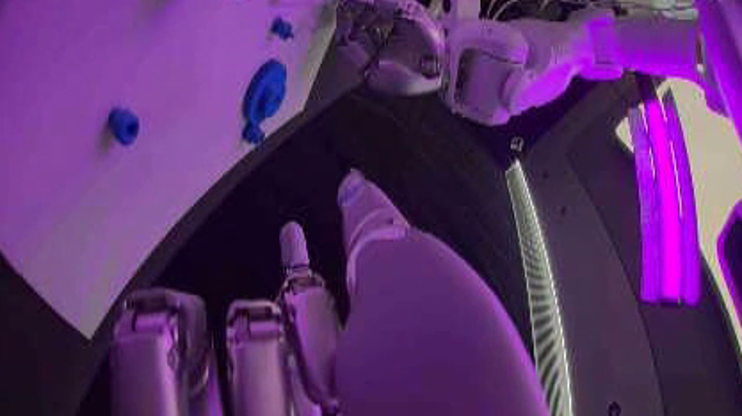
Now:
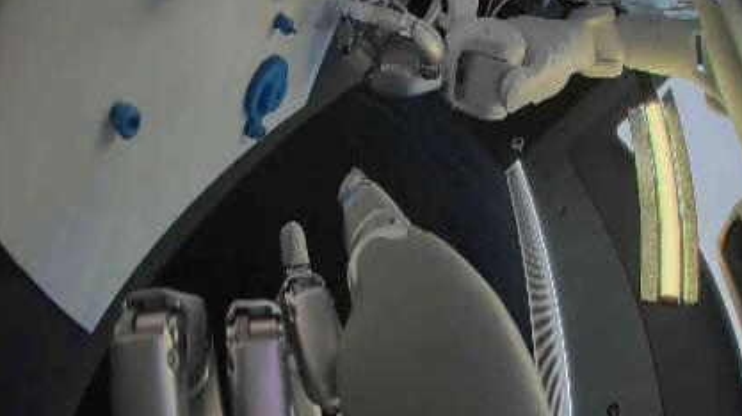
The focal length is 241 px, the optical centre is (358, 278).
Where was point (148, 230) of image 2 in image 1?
[148, 233]
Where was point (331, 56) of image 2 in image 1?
[330, 58]
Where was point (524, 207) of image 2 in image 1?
[523, 208]
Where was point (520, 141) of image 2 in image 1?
[519, 141]
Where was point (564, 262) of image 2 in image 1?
[564, 262]
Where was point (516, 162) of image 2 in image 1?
[516, 163]
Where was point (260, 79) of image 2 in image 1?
[259, 83]
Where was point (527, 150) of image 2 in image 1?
[526, 151]
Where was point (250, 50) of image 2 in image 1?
[248, 55]
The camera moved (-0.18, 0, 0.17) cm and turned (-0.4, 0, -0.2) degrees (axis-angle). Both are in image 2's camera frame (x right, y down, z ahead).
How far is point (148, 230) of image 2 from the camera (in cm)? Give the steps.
Same point in image 1: (148, 233)
Lens distortion: too large to triangulate
Depth ≈ 16.4 cm
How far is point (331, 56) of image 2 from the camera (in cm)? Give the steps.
Same point in image 1: (330, 58)
Lens distortion: too large to triangulate
Depth ≈ 34.3 cm
